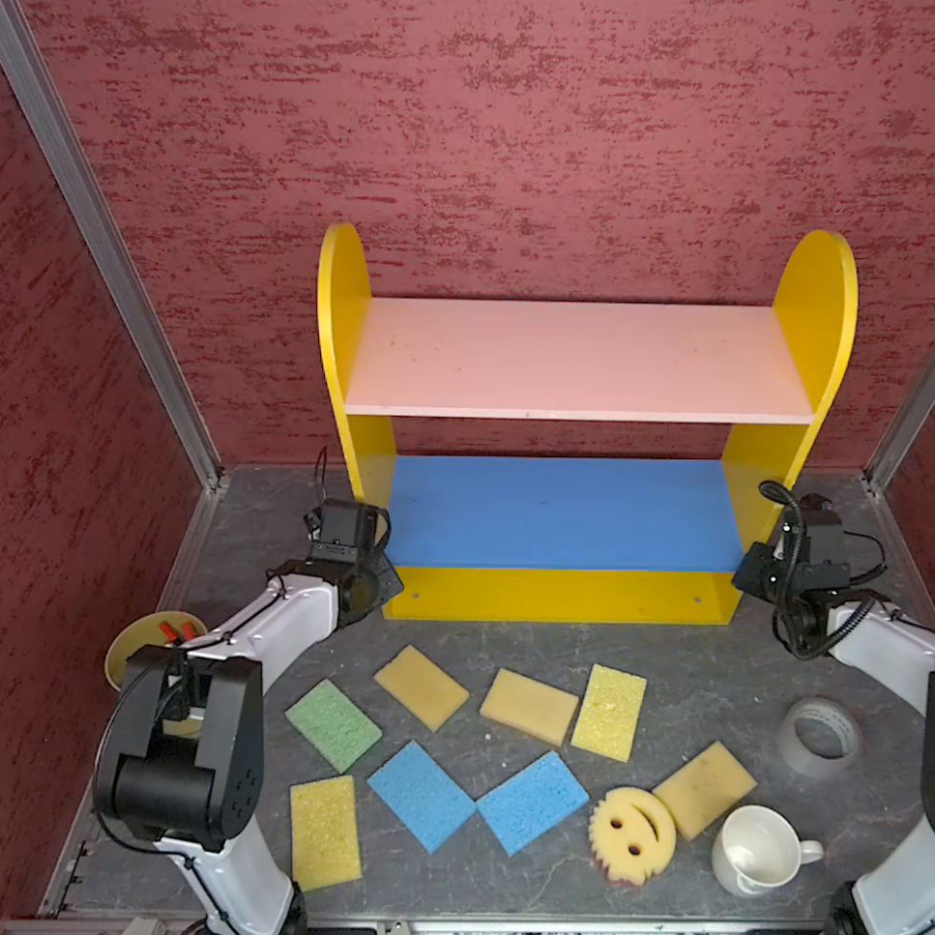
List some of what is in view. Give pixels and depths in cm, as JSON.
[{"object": "tan sponge green scrub back", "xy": [433, 697], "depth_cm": 94.7}, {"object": "white mug", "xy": [757, 851], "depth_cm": 82.7}]
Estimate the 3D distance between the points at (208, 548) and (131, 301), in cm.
38.7
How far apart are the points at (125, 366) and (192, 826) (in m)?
0.78
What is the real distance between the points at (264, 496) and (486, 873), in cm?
72.3
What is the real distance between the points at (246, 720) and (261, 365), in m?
0.75
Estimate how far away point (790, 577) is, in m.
0.76
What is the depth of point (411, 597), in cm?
105.2
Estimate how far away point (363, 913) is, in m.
0.79
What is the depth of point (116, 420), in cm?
99.1
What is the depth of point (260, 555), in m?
1.12
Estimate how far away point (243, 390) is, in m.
1.15
